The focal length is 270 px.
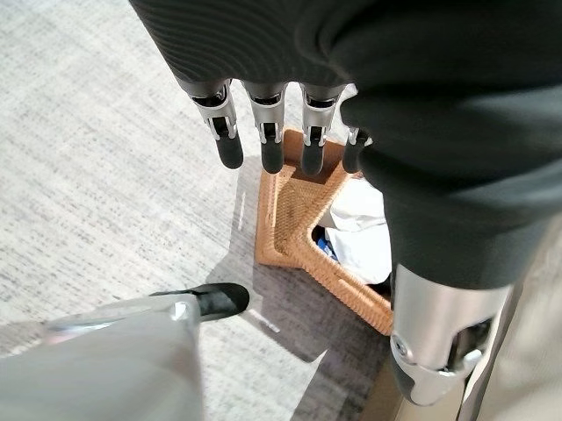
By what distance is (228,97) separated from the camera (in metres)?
0.129

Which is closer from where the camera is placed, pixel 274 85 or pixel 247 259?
pixel 274 85

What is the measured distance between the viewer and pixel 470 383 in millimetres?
408

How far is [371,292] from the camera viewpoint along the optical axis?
1.393 ft

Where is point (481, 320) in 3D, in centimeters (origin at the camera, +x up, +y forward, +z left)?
(-2.3, 6.5, -4.6)

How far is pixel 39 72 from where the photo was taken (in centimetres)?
53.5

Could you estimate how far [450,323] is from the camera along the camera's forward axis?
67mm

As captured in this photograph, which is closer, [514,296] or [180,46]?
[180,46]

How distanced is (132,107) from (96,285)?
0.369 m

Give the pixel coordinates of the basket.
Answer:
(295, 219)

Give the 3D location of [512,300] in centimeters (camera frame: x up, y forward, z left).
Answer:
(-13.4, 47.7, -39.2)

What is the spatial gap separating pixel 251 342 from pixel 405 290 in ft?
1.750

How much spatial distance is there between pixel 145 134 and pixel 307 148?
533 millimetres

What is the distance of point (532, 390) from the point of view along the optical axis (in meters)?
0.364

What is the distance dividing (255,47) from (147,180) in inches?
22.11

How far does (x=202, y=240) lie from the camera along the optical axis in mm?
562

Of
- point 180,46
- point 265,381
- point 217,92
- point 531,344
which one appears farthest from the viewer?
point 265,381

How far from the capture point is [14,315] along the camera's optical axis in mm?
436
